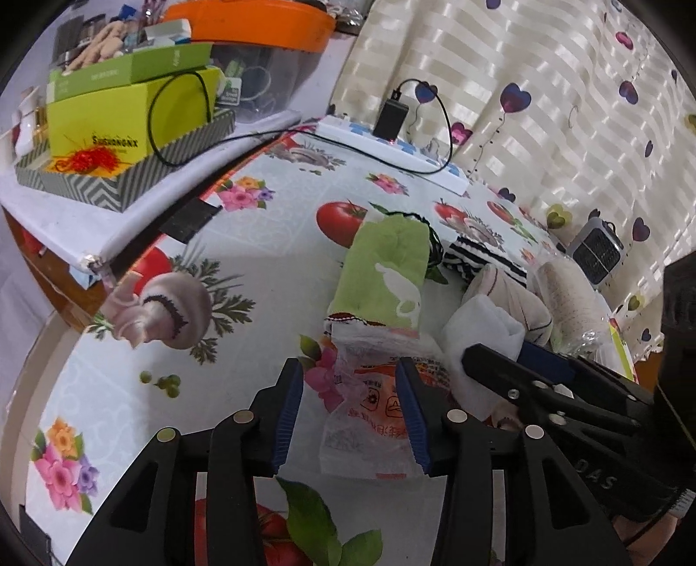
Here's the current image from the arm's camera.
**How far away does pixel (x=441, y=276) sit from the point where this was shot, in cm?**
22.9 cm

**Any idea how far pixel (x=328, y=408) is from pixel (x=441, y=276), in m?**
0.156 m

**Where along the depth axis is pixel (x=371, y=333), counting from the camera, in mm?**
127 mm

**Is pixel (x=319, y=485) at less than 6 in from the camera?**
Yes

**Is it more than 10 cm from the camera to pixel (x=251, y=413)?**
No

